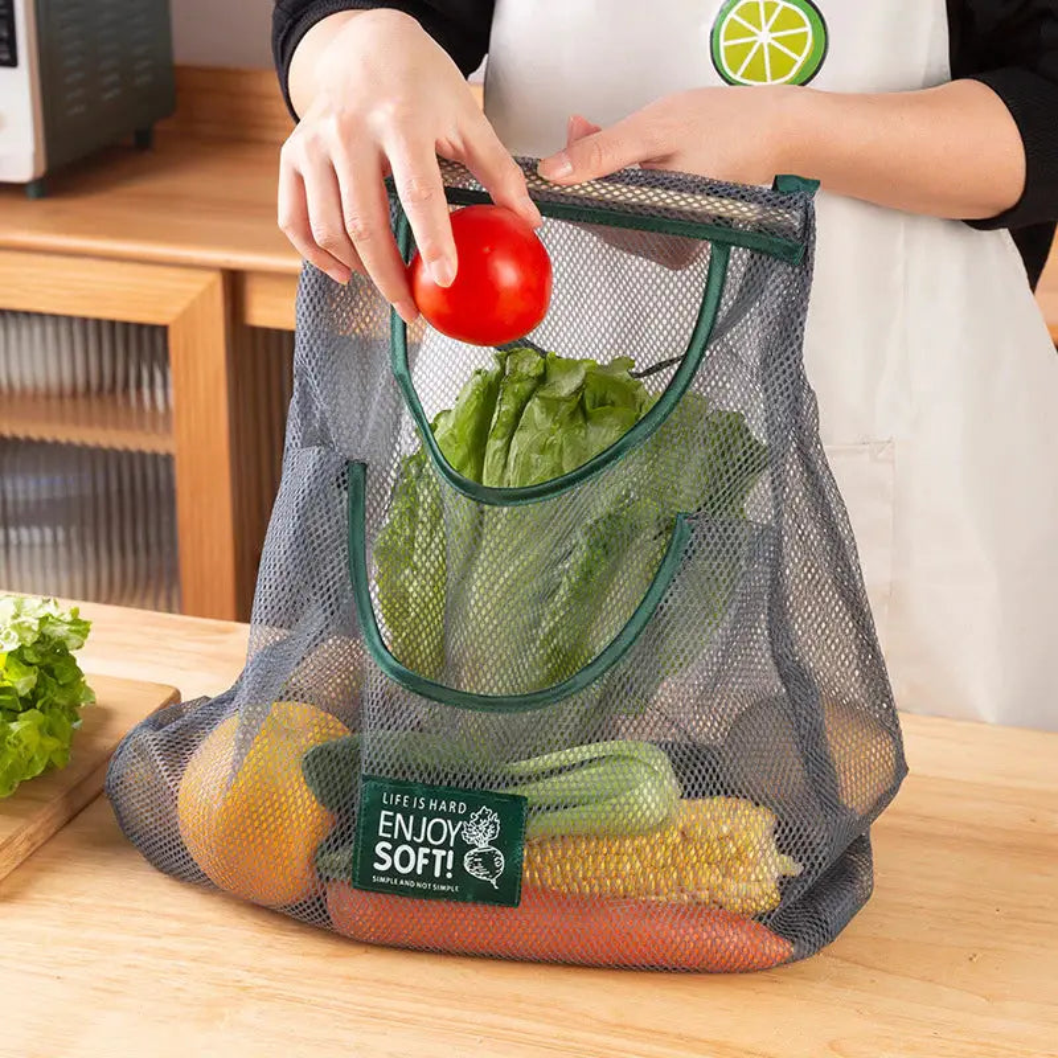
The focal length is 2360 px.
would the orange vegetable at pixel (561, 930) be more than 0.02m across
yes
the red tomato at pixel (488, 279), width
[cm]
6.5
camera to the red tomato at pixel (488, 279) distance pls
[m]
1.064
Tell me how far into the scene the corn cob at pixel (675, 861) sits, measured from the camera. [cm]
112.5
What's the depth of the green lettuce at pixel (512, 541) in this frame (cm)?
111.7
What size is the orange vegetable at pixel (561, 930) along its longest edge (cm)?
22.0
